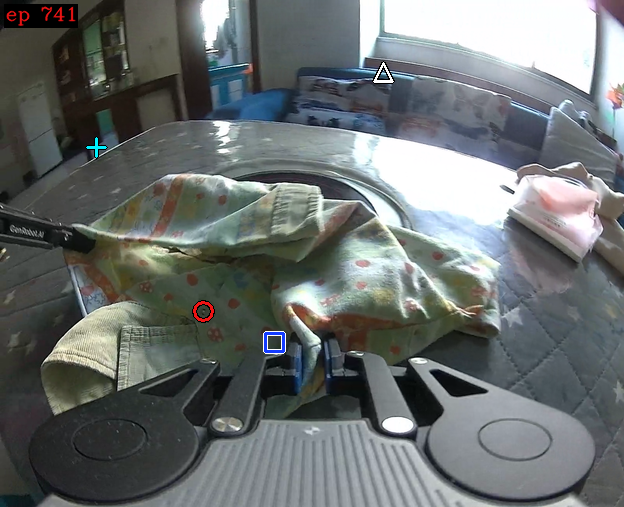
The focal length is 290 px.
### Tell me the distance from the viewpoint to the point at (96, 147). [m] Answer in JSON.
{"value_m": 2.99}

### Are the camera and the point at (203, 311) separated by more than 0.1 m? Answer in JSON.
{"value": true}

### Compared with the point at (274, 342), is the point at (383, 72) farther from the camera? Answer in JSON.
{"value": true}

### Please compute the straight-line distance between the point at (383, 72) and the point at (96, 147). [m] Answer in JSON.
{"value_m": 3.81}

